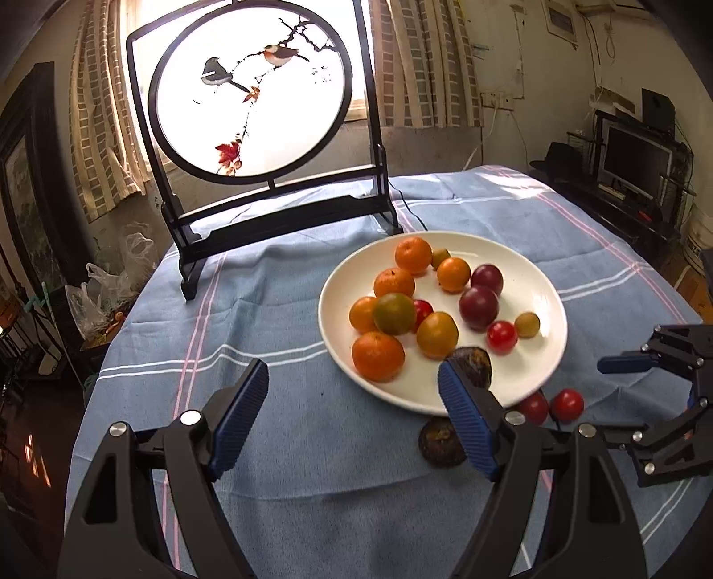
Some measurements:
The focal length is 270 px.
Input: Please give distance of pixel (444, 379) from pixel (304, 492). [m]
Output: 0.142 m.
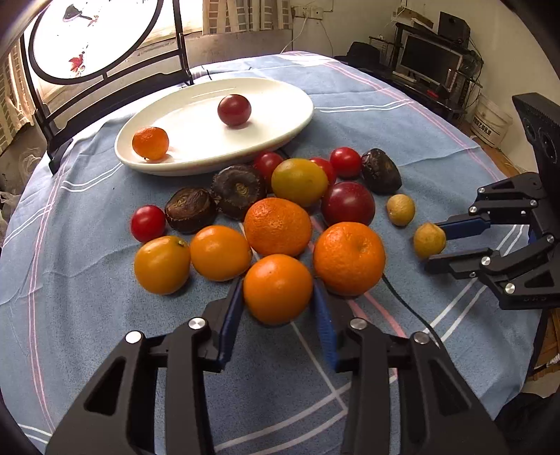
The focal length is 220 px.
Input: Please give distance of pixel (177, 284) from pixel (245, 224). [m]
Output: 0.056 m.
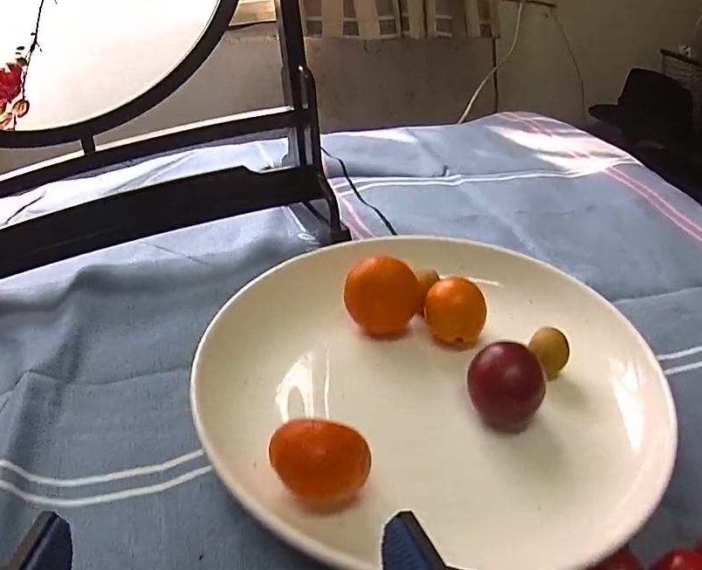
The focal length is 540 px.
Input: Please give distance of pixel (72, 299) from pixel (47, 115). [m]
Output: 0.143 m.
